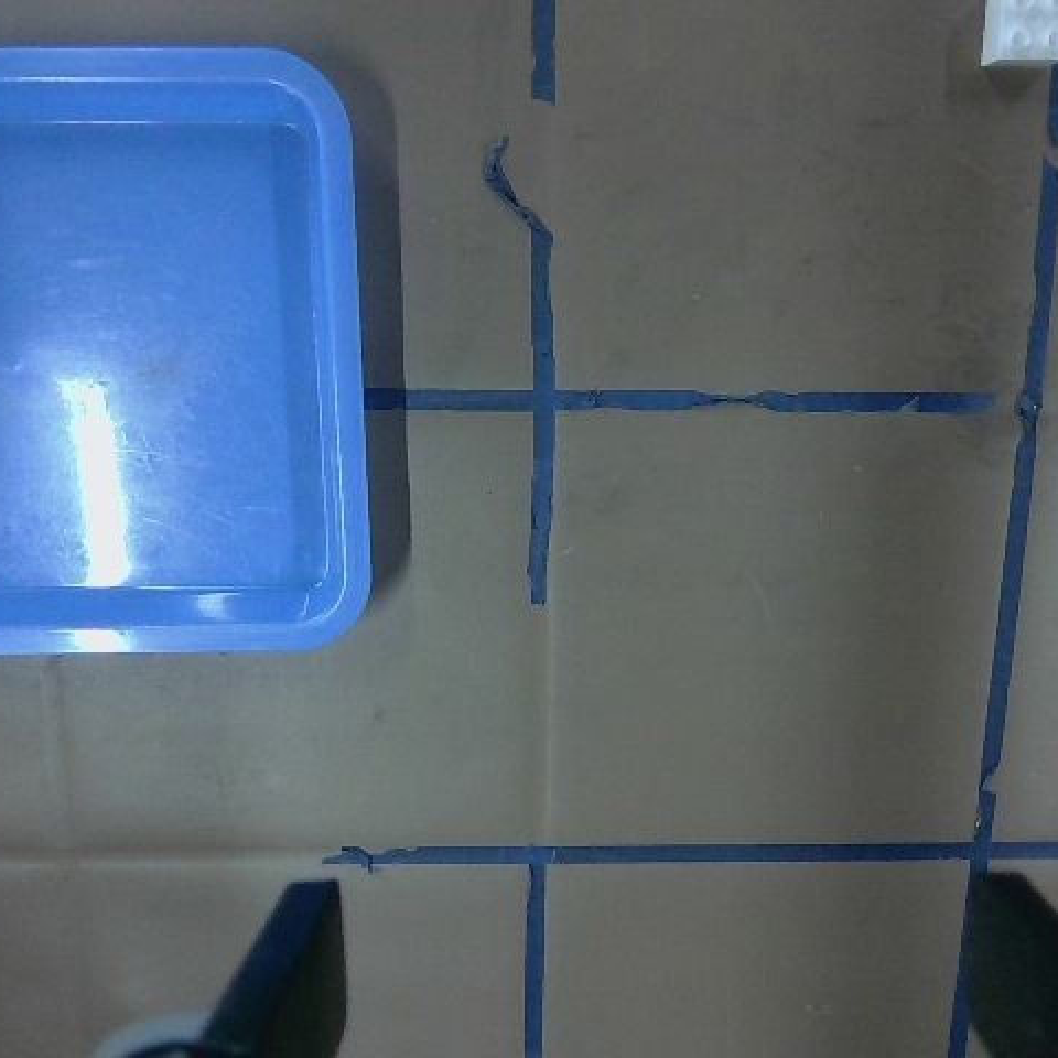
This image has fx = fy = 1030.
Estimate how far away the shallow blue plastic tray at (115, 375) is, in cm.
45.3
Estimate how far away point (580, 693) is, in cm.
52.5
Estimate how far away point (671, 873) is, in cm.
54.8
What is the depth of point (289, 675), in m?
0.519
